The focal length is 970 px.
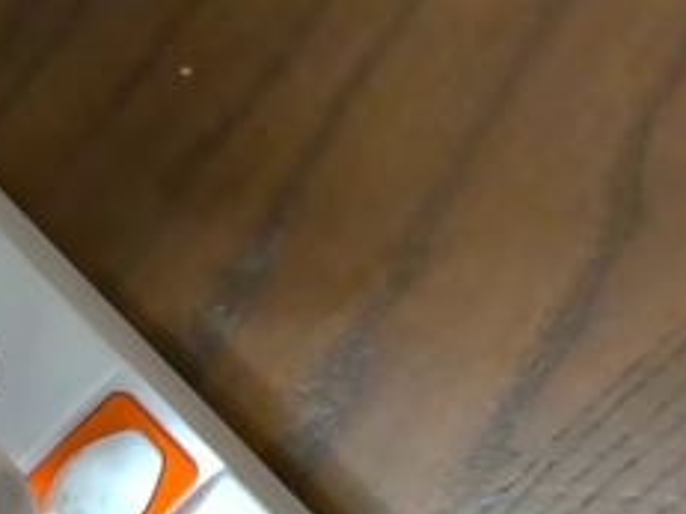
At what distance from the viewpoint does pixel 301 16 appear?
0.444 feet

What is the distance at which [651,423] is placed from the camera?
146 millimetres

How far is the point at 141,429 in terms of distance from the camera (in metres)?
0.12

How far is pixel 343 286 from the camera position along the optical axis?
0.460 ft

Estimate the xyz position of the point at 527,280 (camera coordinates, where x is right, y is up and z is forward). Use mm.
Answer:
(25, -3, 142)

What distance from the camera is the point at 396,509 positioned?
0.475 ft

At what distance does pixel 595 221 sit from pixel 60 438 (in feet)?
0.26

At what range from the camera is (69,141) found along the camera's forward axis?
5.30 inches

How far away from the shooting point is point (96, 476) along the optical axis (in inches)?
4.64

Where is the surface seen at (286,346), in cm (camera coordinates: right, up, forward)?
(-0.9, -1.3, 14.1)

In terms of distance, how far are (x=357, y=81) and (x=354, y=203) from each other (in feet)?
0.06

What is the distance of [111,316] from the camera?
132mm

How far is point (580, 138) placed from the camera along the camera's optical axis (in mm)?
140

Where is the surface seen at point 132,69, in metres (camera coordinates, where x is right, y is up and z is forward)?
(-0.030, 0.027, 0.134)

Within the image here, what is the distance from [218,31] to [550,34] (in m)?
0.05

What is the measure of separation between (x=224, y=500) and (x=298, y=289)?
0.03 meters

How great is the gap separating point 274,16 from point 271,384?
0.172 ft
